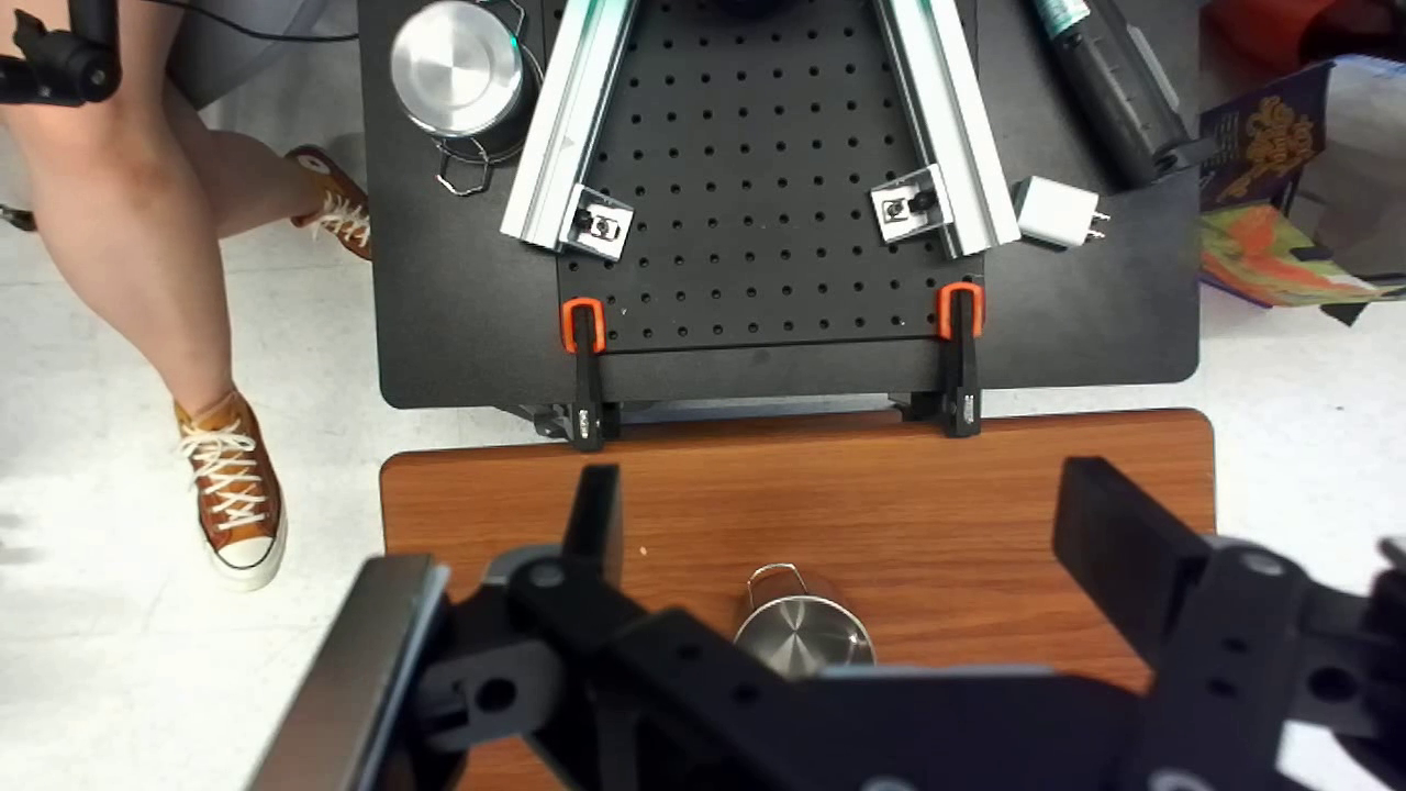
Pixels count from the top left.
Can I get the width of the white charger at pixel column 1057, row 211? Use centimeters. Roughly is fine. 6 centimeters
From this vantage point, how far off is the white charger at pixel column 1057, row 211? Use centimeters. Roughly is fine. 56 centimeters
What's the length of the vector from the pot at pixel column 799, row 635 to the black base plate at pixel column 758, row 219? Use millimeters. 299 millimeters
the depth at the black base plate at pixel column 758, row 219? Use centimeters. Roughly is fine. 58 centimeters
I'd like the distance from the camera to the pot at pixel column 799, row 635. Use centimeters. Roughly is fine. 57 centimeters
